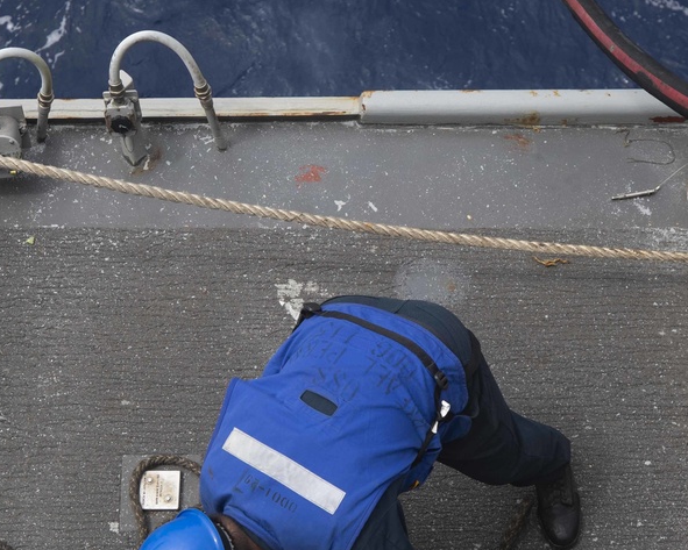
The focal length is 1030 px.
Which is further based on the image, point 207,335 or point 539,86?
point 539,86

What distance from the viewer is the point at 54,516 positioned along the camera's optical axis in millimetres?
3081

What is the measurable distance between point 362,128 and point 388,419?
1476 millimetres

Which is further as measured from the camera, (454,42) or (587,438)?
(454,42)

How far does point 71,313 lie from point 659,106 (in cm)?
206

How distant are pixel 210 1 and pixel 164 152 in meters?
1.87

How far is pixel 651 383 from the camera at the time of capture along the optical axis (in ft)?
10.6

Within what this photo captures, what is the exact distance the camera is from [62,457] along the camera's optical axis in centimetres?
315

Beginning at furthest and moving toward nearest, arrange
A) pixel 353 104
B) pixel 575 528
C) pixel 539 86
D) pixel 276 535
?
pixel 539 86
pixel 353 104
pixel 575 528
pixel 276 535

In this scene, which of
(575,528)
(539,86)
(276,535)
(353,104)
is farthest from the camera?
(539,86)

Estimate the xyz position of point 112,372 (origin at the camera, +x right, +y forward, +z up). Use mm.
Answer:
(-735, 3250, -310)

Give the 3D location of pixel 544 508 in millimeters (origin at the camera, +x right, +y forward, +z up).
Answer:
(588, 3014, -688)

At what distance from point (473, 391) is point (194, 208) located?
4.31ft

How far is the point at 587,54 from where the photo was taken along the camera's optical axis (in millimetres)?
5089

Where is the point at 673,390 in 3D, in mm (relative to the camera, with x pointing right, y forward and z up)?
(1033, 3236, -362)

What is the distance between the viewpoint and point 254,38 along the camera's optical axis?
5108mm

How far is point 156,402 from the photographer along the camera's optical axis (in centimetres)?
322

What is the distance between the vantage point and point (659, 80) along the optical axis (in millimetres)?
3051

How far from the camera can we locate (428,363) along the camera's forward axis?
96.8 inches

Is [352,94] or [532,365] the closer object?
[532,365]

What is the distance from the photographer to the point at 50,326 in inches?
130

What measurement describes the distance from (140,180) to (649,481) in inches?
75.2

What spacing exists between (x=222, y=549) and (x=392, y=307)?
0.73m
